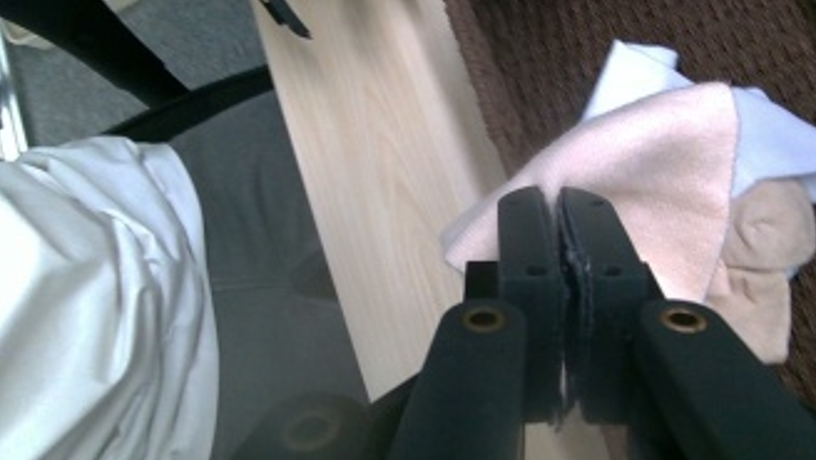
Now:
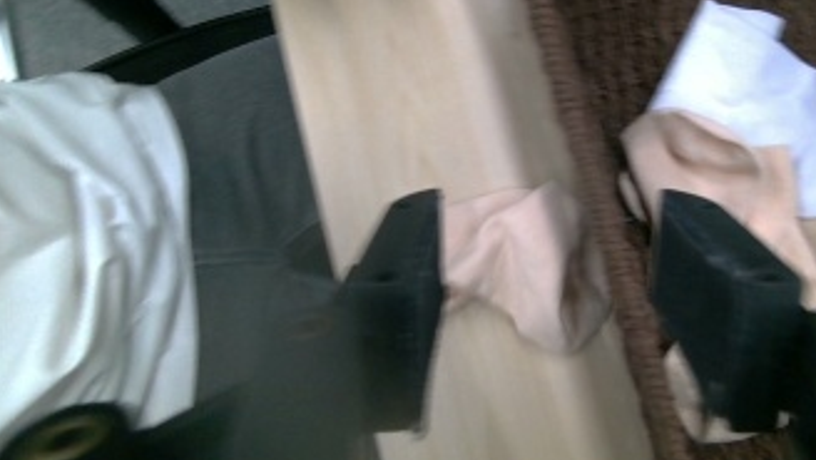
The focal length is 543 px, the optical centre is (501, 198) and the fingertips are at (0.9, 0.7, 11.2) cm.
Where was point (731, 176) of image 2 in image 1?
[639, 178]
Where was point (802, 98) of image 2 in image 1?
[693, 113]
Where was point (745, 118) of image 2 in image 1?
[648, 131]
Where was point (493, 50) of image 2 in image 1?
[451, 93]
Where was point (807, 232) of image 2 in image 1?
[702, 217]
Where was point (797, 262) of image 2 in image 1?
[697, 241]
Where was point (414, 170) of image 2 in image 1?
[393, 194]
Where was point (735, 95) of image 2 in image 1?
[642, 114]
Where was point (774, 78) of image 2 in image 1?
[671, 98]
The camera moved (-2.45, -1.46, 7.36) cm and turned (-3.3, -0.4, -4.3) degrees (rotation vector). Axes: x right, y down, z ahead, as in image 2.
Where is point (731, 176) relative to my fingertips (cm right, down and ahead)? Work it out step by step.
Match in image 1: (639, 178)
Lens distortion: small
Without the rotation = (639, 178) rotated by (3.3, 0.4, 4.3) degrees = (646, 157)
Disparity in x = 646 - 731 = -85 px
Pixels from centre = 646 - 501 = 145 px
Depth = (focal length * move right - pixels from centre * move ahead) / disparity = (543 * (-2.45) - 145 * 7.36) / (-85) = (-1330.35 - 1067.2) / (-85) = -2397.55 / (-85) = 28.2 cm
Right of the camera = (x - centre x) * depth / focal length = (731 - 501) * 28.2 / 543 = 11.9 cm
Down from the camera = (y - centre y) * depth / focal length = (176 - 198) * 28.2 / 543 = -1.1 cm
Offset = (right, down, depth) - fingertips = (11.9, -1.1, 28.2) - (0.9, 0.7, 11.2) = (11.0, -1.8, 17.0) cm
Between the fingers? no
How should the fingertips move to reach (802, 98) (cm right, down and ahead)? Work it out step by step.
Match in image 1: (693, 113)
Lens distortion: small
Without the rotation = (693, 113) rotated by (3.3, 0.4, 4.3) degrees = (706, 95)
Disparity in x = 706 - 802 = -96 px
Pixels from centre = 706 - 501 = 205 px
Depth = (focal length * move right - pixels from centre * move ahead) / disparity = (543 * (-2.45) - 205 * 7.36) / (-96) = (-1330.35 - 1508.8) / (-96) = -2839.15 / (-96) = 29.6 cm
Right of the camera = (x - centre x) * depth / focal length = (802 - 501) * 29.6 / 543 = 16.4 cm
Down from the camera = (y - centre y) * depth / focal length = (98 - 198) * 29.6 / 543 = -5.5 cm
Offset = (right, down, depth) - fingertips = (16.4, -5.5, 29.6) - (0.9, 0.7, 11.2) = (15.5, -6.2, 18.4) cm
Between the fingers? no
